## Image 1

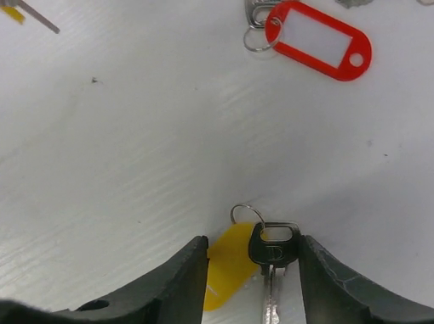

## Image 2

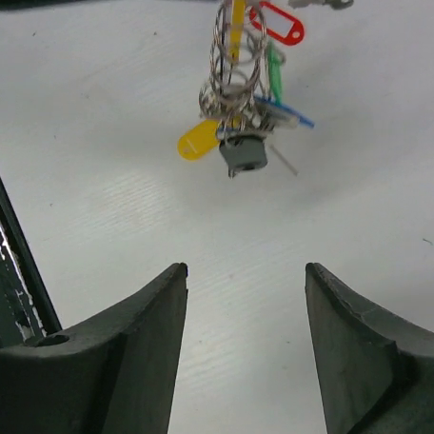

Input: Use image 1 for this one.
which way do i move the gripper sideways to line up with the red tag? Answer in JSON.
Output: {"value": "right"}
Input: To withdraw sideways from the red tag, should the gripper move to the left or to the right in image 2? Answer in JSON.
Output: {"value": "left"}
